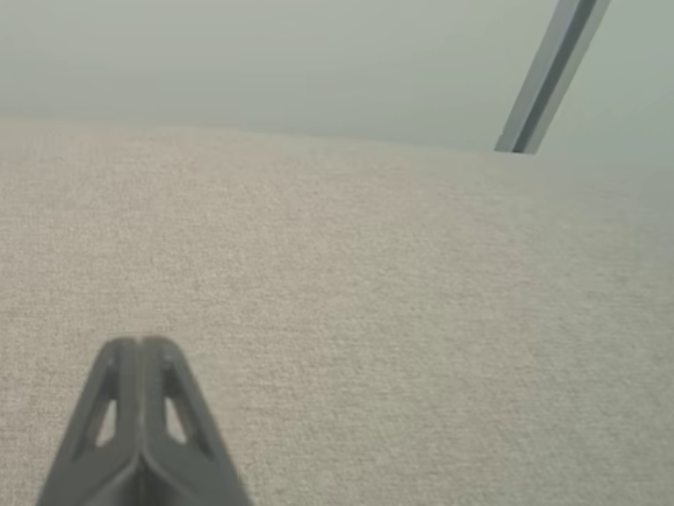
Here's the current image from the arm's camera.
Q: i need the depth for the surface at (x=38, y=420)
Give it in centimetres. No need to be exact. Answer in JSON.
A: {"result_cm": 23}
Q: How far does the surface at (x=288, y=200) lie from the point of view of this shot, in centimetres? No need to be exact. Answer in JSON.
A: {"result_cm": 42}
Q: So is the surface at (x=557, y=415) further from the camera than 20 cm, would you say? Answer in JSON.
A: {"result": true}
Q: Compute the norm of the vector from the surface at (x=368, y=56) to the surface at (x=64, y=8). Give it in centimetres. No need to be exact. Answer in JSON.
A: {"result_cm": 36}
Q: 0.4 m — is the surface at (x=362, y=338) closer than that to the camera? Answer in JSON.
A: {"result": true}
